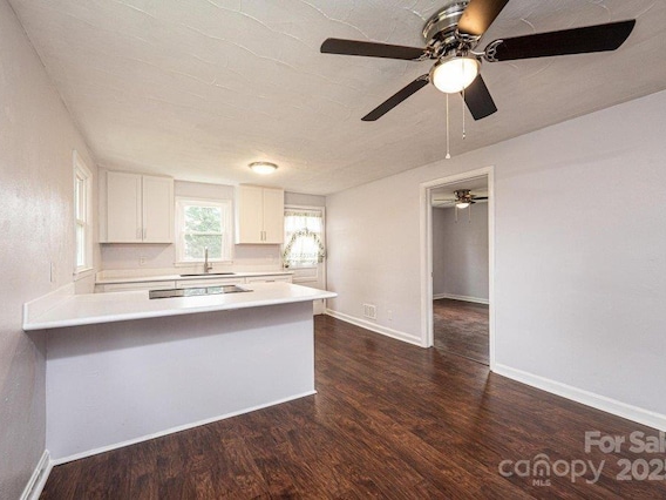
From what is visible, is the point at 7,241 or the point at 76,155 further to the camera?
the point at 76,155

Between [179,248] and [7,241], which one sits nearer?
[7,241]

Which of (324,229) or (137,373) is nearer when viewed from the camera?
(137,373)

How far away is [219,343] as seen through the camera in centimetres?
231

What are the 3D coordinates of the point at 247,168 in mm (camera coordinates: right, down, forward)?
(-1118, -1072, 3939)

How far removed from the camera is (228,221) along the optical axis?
16.5ft

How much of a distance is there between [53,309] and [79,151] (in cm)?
164

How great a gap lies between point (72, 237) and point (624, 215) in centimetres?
430

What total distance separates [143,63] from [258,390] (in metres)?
2.40

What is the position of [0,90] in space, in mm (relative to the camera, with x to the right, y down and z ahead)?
(-1394, -666, 1248)

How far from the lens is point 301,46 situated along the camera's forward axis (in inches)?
63.0

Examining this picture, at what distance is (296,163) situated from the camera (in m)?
3.73

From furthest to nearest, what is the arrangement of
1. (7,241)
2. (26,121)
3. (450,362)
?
1. (450,362)
2. (26,121)
3. (7,241)

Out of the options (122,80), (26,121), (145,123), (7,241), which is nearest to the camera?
(7,241)

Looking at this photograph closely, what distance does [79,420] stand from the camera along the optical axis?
6.19 feet

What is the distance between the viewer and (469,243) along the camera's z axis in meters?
7.31

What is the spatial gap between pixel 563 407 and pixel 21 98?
13.4ft

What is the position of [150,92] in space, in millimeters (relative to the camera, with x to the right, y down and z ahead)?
(-1238, -1070, 2027)

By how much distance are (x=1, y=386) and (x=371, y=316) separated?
13.5ft

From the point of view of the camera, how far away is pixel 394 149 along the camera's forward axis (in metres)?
3.24

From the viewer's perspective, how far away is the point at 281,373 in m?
2.59

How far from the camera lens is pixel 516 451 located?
1923mm

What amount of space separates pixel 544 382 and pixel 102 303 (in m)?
3.66
